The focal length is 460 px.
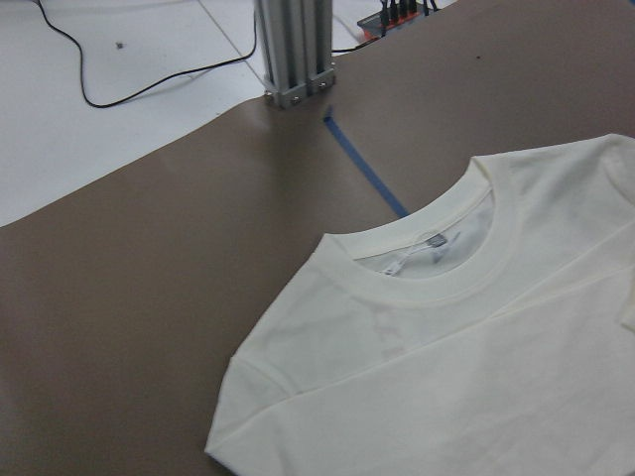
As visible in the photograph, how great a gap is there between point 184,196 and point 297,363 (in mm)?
188

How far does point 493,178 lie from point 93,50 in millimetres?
568

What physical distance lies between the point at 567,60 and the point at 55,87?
635 mm

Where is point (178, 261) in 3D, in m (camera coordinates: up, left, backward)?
(-0.018, 0.123, -0.406)

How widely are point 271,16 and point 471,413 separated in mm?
347

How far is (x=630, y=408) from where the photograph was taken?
0.35 meters

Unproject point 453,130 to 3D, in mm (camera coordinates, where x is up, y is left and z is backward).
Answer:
(109, -134, -456)

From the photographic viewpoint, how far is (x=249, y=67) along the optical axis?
631mm

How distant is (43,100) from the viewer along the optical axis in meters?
0.61

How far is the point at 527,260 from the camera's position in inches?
15.74

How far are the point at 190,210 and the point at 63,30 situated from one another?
1.453 feet

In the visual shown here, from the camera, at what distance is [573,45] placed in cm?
49.8

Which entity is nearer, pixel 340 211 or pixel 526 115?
pixel 340 211

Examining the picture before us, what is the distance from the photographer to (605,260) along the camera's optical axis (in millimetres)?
398

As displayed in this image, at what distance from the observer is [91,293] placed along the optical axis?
395 mm

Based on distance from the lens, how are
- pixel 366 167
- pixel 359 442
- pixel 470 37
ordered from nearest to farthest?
pixel 359 442 < pixel 366 167 < pixel 470 37

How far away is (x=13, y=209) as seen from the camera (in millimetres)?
547

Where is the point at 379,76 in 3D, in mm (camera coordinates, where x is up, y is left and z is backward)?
(172, -64, -485)

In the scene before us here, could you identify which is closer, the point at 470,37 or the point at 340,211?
the point at 340,211

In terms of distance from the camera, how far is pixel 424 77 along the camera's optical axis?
1.586ft

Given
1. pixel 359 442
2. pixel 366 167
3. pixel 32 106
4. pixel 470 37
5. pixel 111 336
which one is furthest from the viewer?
pixel 32 106

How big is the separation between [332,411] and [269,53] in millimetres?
309

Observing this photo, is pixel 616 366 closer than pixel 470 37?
Yes
